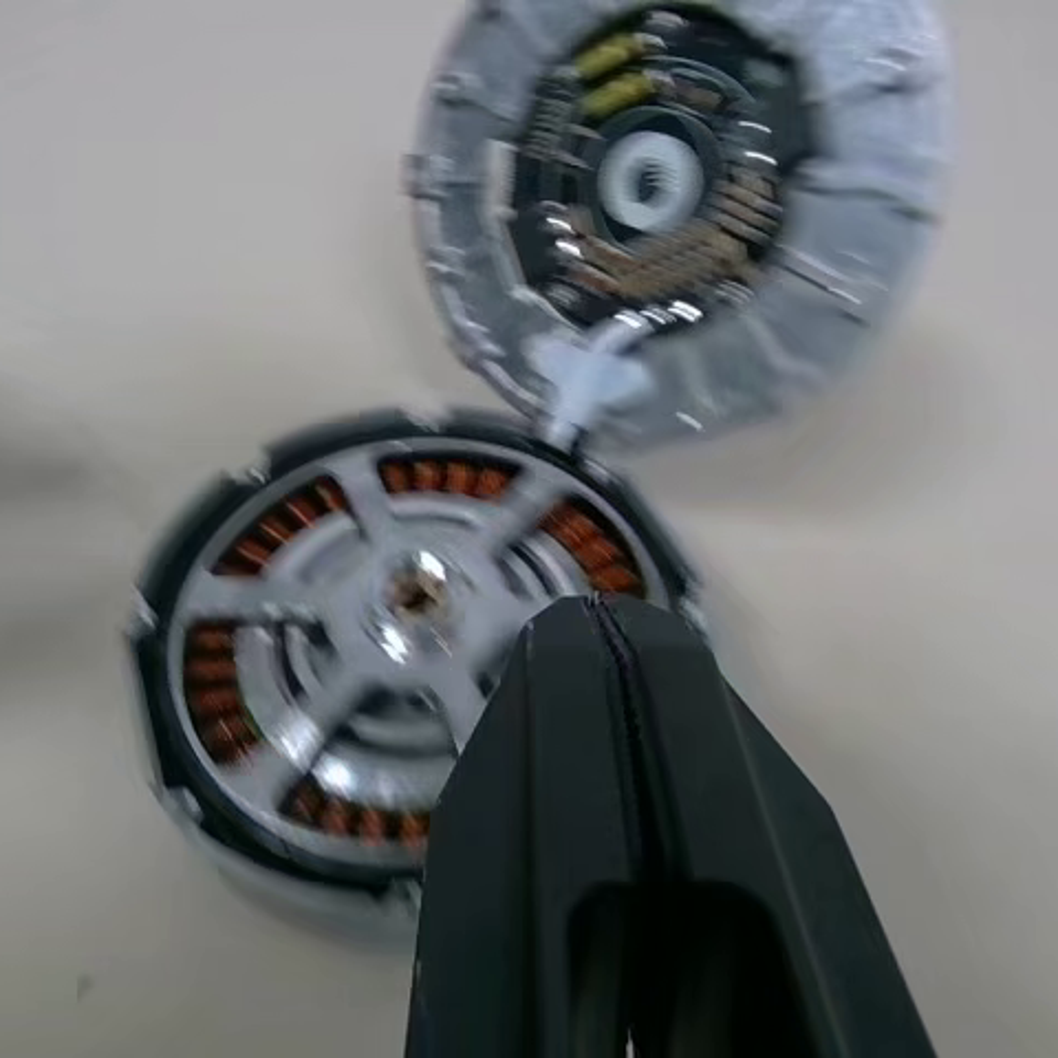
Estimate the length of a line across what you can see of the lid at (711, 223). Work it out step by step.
True span: about 9.3 cm
Endpoints: (417, 223), (933, 223)
Span in pixels = 933 - 417 = 516 px
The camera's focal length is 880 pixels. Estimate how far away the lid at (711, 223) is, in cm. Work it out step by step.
Depth = focal length * true span / span in pixels = 880 * 9.3 / 516 = 15.9 cm
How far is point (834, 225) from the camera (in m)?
0.14
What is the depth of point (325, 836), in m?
0.12
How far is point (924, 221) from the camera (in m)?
0.13
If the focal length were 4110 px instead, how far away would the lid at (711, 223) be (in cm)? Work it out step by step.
Depth = focal length * true span / span in pixels = 4110 * 9.3 / 516 = 74.1 cm
